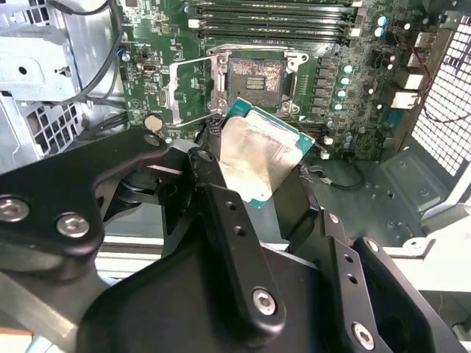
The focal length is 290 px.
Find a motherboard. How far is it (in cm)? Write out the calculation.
Position in the image: (333, 66)
Opposite edges: (122, 80), (425, 80)
Size in pixels = 425 - 122 = 303 px
Physical size: about 30.2 cm
Distance = focal length * physical size / size in pixels = 290 * 30.2 / 303 = 28.9 cm
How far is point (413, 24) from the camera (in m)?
0.27
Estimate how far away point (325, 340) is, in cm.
6.8
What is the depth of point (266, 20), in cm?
27.3
